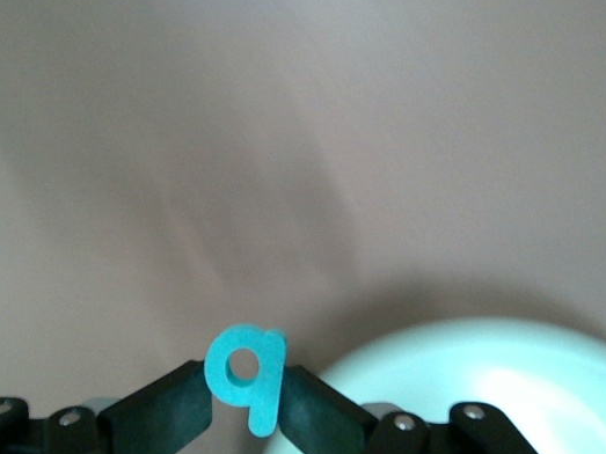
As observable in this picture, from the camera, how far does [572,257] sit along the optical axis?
0.196 meters

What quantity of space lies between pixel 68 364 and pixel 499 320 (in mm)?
208

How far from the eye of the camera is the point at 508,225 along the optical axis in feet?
0.645

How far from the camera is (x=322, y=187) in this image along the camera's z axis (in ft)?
0.661

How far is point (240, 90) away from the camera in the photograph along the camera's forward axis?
198 millimetres

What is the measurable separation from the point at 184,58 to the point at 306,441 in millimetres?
165

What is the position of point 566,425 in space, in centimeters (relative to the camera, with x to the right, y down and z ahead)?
(11.3, 8.6, 20.1)

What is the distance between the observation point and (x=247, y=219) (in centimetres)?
20.7

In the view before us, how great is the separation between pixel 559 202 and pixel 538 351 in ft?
0.205

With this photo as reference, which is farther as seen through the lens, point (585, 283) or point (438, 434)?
point (585, 283)

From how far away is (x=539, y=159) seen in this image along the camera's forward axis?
19.1cm

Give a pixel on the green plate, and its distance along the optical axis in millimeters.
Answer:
(509, 394), 202 millimeters

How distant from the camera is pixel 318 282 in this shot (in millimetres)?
208

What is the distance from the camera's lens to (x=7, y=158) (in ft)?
0.698

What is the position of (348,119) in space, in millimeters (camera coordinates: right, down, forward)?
(20, -47, 196)

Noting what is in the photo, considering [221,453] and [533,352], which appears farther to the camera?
[221,453]

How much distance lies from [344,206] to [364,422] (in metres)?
0.104

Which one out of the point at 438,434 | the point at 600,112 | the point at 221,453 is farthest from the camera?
the point at 221,453
